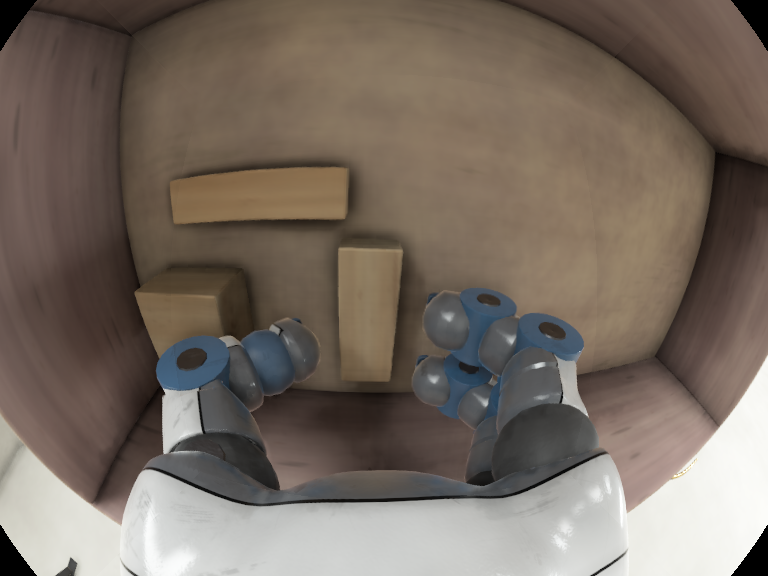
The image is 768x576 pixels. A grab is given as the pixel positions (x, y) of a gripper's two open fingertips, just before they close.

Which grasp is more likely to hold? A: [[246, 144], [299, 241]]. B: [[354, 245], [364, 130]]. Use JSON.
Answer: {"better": "A", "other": "blocked"}

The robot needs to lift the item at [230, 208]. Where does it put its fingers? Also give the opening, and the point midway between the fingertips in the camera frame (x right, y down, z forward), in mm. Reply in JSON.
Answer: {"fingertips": [[254, 143], [258, 241]], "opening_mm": 43, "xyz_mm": [-54, -40, 100]}

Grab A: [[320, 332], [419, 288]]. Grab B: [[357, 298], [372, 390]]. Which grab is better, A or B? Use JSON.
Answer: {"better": "A", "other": "finger_hits_object"}

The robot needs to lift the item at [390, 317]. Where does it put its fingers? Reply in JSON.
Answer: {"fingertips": [[318, 310], [417, 313]]}

